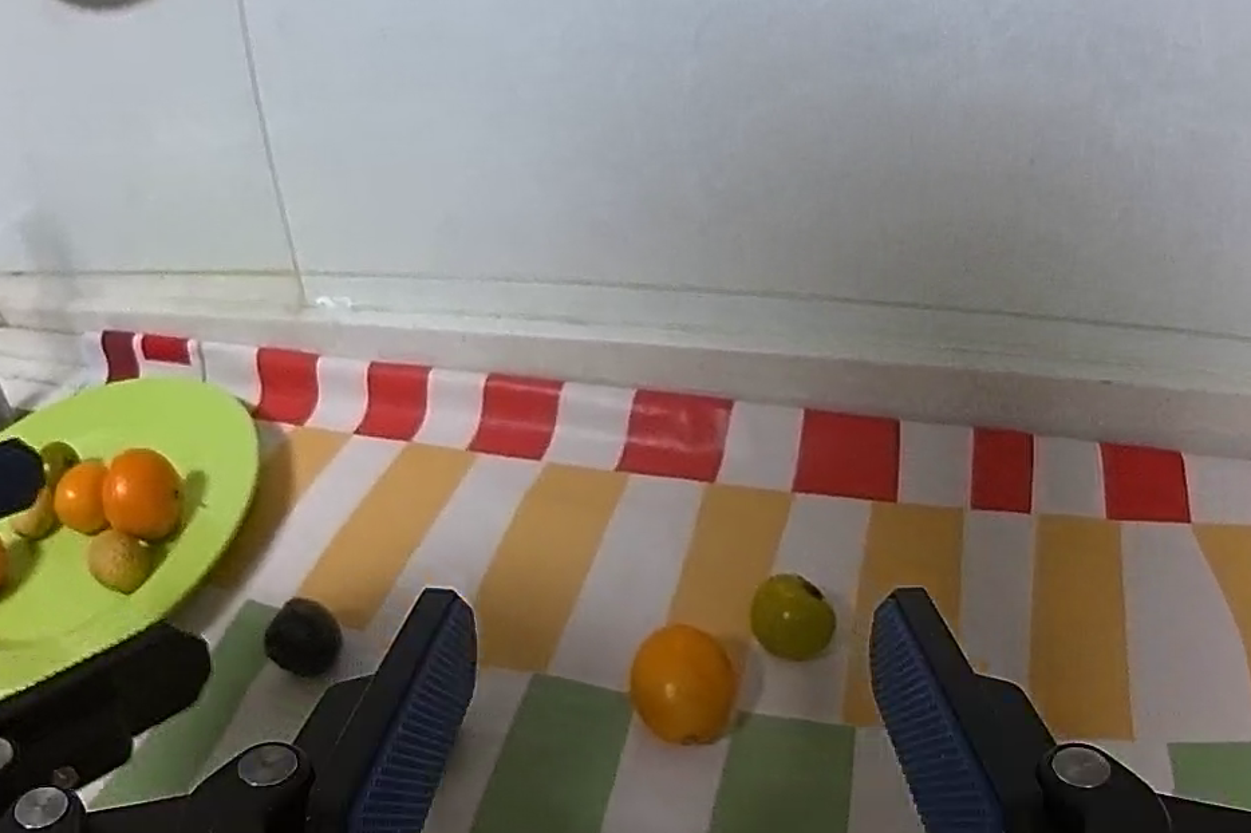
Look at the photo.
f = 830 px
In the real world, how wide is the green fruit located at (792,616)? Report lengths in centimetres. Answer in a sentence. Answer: The green fruit located at (792,616) is approximately 2.8 centimetres in width.
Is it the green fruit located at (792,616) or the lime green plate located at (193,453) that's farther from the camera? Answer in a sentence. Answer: Given the green fruit located at (792,616) and the lime green plate located at (193,453), the farther one from the lens is the lime green plate.
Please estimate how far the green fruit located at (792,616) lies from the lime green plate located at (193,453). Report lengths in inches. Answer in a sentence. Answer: The direct distance between the green fruit located at (792,616) and the lime green plate located at (193,453) works out to 11.4 inches.
